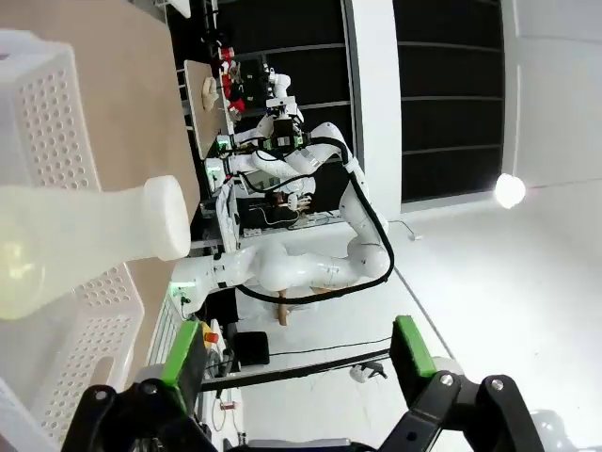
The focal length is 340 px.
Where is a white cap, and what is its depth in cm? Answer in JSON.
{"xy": [166, 216], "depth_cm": 18.2}
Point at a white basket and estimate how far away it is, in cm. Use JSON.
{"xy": [53, 348], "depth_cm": 25.2}
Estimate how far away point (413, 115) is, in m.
4.670
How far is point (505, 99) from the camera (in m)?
4.856
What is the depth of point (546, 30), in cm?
348.7
